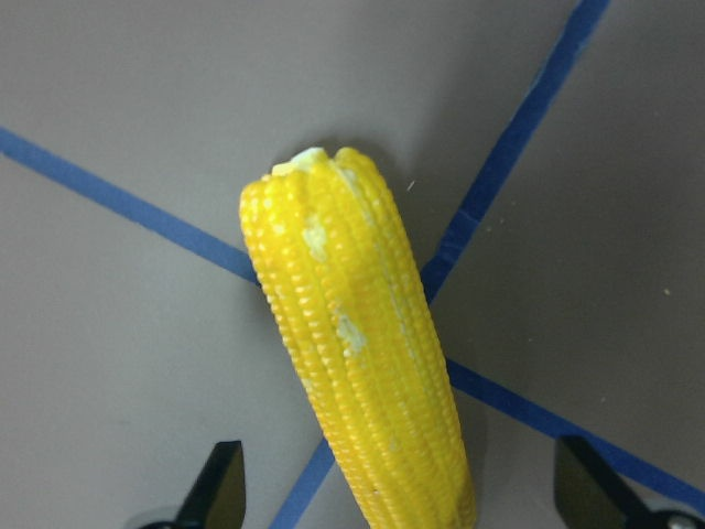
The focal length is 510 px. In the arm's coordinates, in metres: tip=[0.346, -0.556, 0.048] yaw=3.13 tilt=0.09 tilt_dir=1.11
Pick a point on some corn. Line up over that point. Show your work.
Corn: at (326, 241)
Spot straight below the gripper: (394, 441)
Offset right in the image ≈ -0.020 m
Offset up in the image ≈ 0.067 m
Image right, in the arm's axes = (cos(yaw), sin(yaw)) = (cos(3.13), sin(3.13)) = (-1.000, 0.012)
Image up, in the arm's axes = (-sin(yaw), cos(yaw)) = (-0.012, -1.000)
Move = offset right × image right + offset up × image up = -0.020 × (-1.000, 0.012) + 0.067 × (-0.012, -1.000) = (0.019, -0.067) m
Target = tip + move = (0.346, -0.556) + (0.019, -0.067) = (0.365, -0.623) m
Length of the move = √(0.019² + (-0.067)²) = 0.070 m
Lined up before moving (within 0.02 m)? 0.070 ≥ 0.02, so no
